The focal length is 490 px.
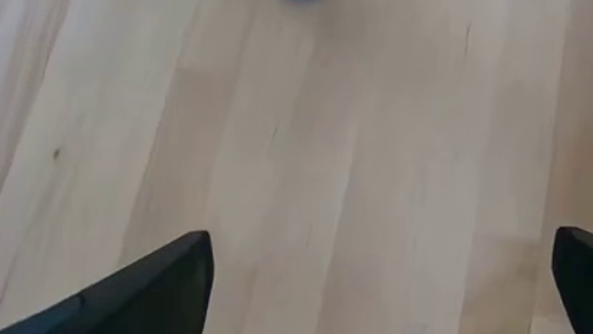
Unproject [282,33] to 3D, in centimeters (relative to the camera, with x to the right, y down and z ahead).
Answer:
(-1.0, -10.1, 37.4)

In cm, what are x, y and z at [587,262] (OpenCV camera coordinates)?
(5.6, 1.8, 9.0)

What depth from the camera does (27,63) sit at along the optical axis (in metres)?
0.38

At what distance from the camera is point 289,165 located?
35.1cm

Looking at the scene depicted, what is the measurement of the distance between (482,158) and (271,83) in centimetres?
16.3

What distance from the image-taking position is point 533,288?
323 mm

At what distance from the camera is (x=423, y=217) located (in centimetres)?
33.8

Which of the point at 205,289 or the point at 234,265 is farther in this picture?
the point at 234,265

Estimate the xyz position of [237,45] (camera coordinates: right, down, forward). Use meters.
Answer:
(-0.044, -0.091, 0.373)

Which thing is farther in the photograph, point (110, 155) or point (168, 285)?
point (110, 155)

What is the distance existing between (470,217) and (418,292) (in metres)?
0.06

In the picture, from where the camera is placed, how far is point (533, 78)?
356 mm

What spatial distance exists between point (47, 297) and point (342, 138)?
0.23m

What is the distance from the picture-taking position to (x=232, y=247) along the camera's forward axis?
13.40 inches

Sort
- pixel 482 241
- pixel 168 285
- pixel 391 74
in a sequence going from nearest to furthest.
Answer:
1. pixel 168 285
2. pixel 482 241
3. pixel 391 74

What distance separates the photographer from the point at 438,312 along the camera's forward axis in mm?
323

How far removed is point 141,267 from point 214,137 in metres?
0.28

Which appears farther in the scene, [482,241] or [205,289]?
[482,241]

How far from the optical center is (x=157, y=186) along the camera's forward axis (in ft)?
1.16

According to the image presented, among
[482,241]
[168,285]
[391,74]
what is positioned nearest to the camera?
[168,285]

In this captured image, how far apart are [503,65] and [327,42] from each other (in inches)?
5.29

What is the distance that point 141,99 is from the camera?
36.8cm

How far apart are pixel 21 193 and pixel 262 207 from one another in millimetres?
171
